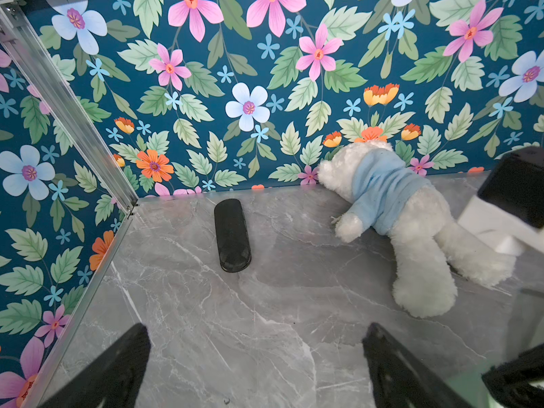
1. Need depth of the black oblong case seen at column 232, row 235 from the camera. Give it in cm. Tell me briefly.
About 42.9 cm from the camera.
2. How broad is the black oblong case seen at column 232, row 235? Give it in cm. Answer in a sentence.
That'd be about 6.0 cm.
3. Determine the distance from the light-blue sweater seen at column 396, row 210 to the black oblong case seen at column 232, row 235. Give it in cm. Tell me briefly.
About 27.6 cm.
4. camera to the light-blue sweater seen at column 396, row 210 distance pls
Give it in cm. Tell me briefly.
Looks like 35.0 cm.
